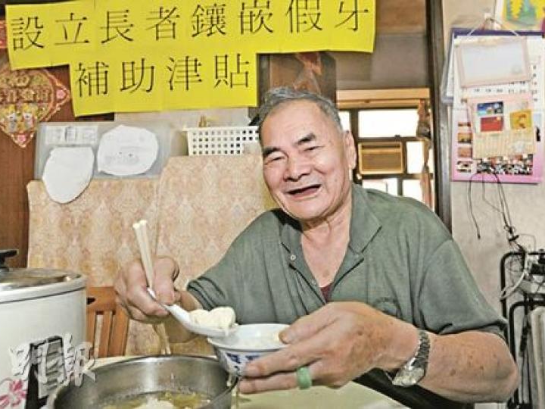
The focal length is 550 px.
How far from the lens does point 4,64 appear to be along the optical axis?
8.50 feet

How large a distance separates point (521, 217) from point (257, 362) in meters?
1.73

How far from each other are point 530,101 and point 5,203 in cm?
236

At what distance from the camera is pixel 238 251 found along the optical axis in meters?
1.52

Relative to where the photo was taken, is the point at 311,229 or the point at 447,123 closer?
the point at 311,229

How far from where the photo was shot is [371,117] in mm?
2634

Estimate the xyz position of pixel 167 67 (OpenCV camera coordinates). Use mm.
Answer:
(-453, -593, 2369)

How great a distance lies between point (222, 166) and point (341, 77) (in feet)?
2.19

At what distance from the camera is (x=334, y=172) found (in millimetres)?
1349

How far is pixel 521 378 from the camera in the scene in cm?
210

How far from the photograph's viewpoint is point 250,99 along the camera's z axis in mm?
2313

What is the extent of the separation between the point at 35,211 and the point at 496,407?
2.06 m

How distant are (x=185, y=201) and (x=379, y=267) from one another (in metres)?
1.10

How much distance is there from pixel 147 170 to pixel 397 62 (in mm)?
1176

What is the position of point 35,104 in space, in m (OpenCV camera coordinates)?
(-1.11, -0.47, 2.57)

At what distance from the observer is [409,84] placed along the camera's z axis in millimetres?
2394

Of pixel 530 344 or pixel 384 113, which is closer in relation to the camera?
pixel 530 344

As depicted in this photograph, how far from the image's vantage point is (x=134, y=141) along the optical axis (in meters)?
2.41

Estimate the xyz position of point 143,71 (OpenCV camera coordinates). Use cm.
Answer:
(-56, -58, 239)

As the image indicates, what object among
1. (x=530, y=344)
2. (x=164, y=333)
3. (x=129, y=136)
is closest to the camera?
(x=164, y=333)

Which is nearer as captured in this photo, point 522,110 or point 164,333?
point 164,333

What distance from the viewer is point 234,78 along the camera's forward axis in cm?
232

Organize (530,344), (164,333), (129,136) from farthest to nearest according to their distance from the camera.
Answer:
(129,136) → (530,344) → (164,333)
